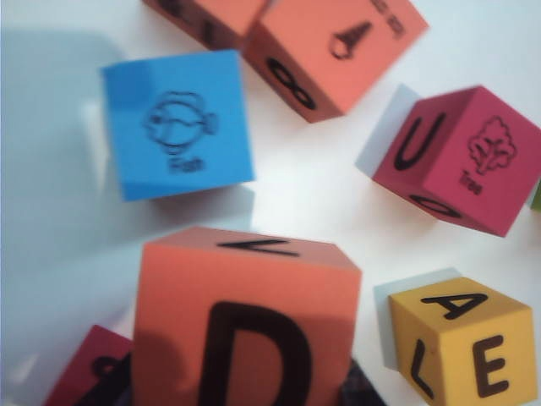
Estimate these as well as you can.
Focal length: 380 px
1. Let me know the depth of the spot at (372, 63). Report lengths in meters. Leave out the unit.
0.154
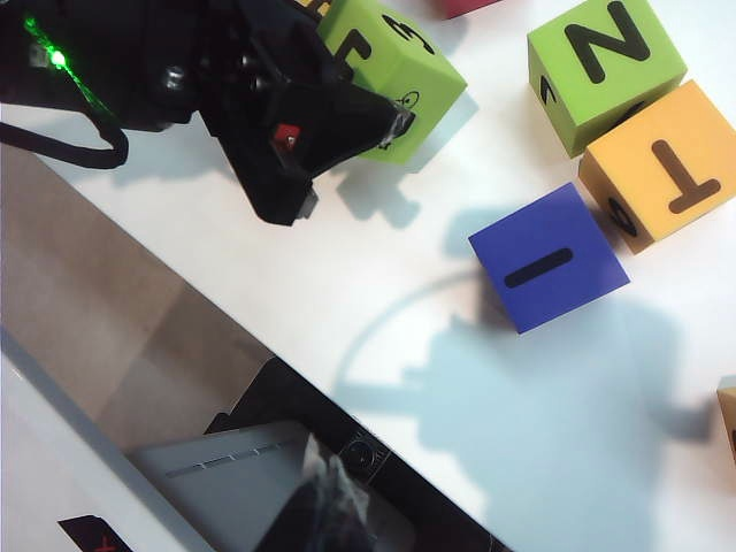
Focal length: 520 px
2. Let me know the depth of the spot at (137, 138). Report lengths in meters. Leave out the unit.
0.366
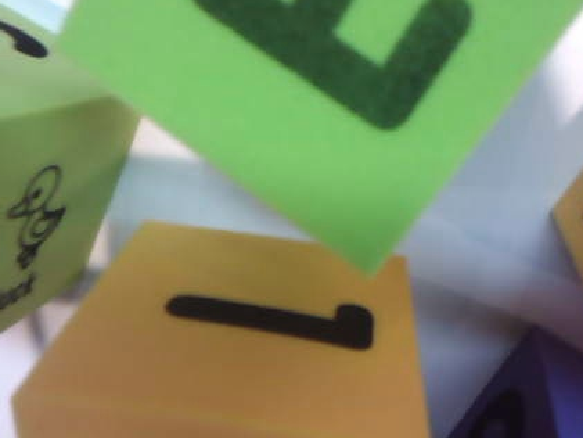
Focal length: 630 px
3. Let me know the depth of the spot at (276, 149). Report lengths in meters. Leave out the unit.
0.075
